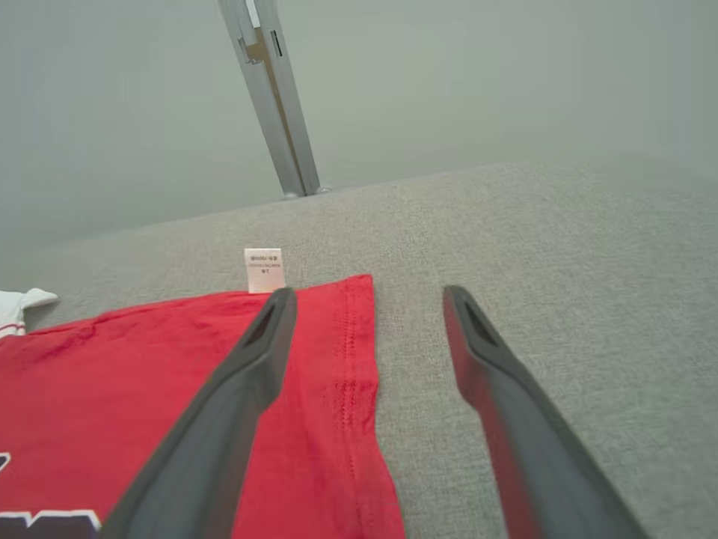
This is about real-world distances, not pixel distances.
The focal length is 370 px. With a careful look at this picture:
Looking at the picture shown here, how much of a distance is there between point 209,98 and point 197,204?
20.6 centimetres

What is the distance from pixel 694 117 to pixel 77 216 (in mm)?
1183

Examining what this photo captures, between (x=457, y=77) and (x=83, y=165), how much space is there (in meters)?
0.680

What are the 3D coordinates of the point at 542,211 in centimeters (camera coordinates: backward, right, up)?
(-31.1, 15.5, 4.9)

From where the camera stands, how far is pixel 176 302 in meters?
0.275

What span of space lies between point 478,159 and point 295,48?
36.8 centimetres

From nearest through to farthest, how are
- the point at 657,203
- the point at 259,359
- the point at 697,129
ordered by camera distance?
1. the point at 259,359
2. the point at 657,203
3. the point at 697,129

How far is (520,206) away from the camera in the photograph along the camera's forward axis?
0.322m

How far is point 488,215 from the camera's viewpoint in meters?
0.317

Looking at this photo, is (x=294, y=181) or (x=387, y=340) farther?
(x=294, y=181)

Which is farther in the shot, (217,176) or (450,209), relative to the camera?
(217,176)

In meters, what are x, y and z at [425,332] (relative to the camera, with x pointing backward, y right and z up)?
(-0.225, 0.041, -0.038)

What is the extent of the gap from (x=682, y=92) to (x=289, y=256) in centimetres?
74.9

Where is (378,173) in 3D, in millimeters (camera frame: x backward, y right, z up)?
(-696, 38, 182)

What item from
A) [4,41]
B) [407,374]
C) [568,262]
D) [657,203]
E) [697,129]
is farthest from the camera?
[697,129]

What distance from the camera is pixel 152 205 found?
28.13 inches

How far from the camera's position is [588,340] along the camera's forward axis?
0.680ft

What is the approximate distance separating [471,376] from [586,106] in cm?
72.8

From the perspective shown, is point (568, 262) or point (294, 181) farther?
point (294, 181)

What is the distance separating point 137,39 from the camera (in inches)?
21.42

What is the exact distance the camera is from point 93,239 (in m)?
0.408

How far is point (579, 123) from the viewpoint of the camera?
648 millimetres

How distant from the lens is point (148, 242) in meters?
0.379
